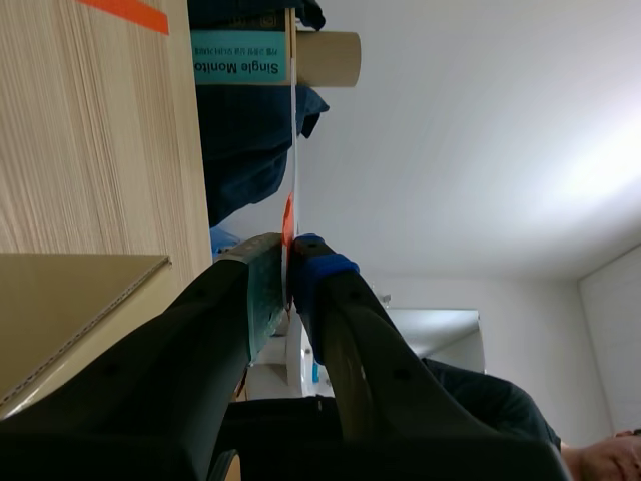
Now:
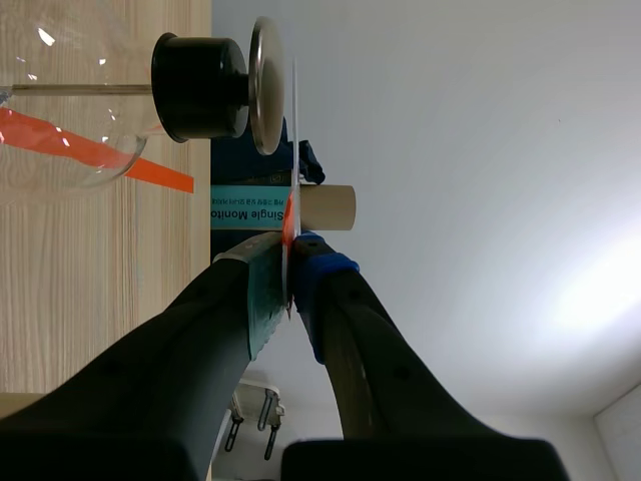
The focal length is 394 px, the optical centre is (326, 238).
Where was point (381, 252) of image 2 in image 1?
[386, 119]
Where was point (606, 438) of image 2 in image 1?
[586, 300]
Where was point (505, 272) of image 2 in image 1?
[516, 141]
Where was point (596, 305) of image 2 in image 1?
[605, 177]
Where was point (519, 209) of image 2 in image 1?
[542, 70]
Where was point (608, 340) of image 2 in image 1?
[609, 212]
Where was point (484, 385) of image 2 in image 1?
[480, 254]
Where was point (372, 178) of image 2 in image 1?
[379, 32]
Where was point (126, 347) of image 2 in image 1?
on the gripper
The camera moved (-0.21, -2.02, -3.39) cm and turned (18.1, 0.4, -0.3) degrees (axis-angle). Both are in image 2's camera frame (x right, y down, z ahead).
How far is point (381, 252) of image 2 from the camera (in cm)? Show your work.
Match in image 1: (386, 119)
Lens distortion: small
Corrected for the turn = (386, 119) rotated by (-18.1, -0.4, 0.3) degrees = (381, 247)
Disparity in y = 247 − 252 = -5 px, too small to triangulate
Depth by eye ≈ 149.3 cm
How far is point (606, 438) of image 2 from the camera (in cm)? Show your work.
Match in image 1: (586, 300)
Lens distortion: small
Corrected for the turn = (586, 300) rotated by (-18.1, -0.4, 0.3) degrees = (609, 440)
Disparity in x = 609 − 606 = 3 px, too small to triangulate
Depth by eye ≈ 240.3 cm
